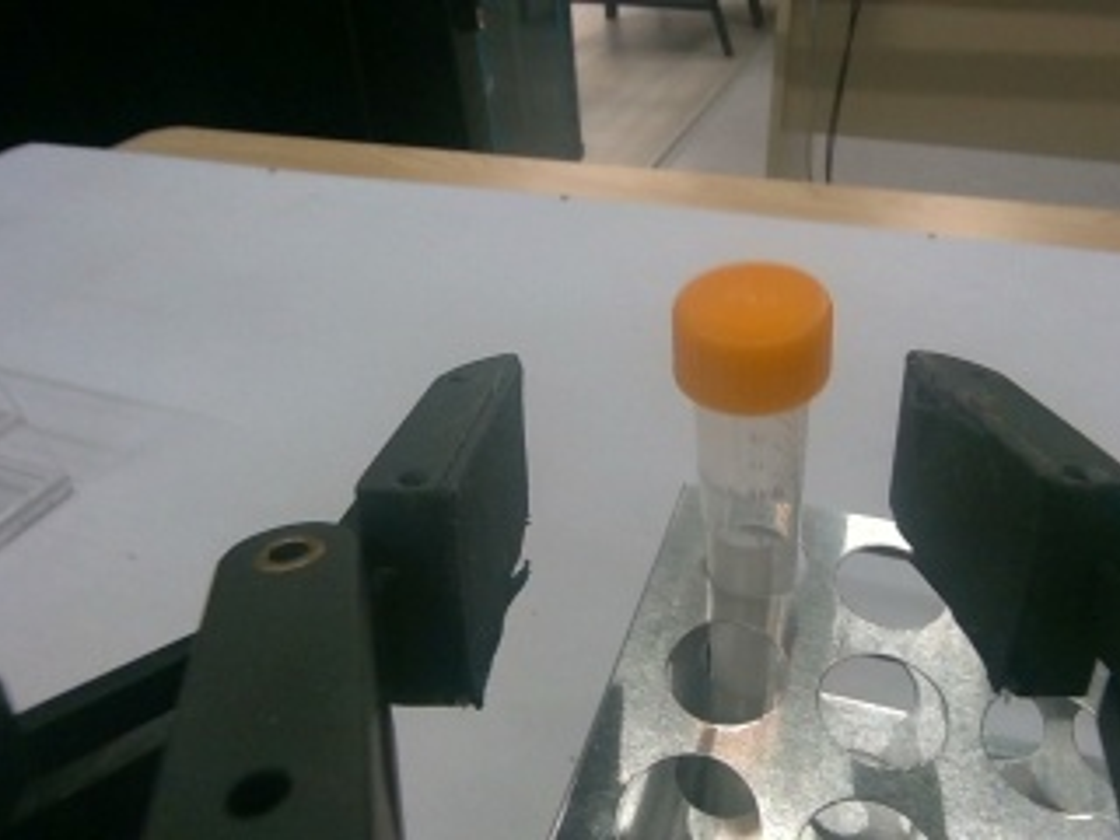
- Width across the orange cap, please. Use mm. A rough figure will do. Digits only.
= 20
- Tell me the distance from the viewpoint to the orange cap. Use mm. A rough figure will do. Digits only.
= 97
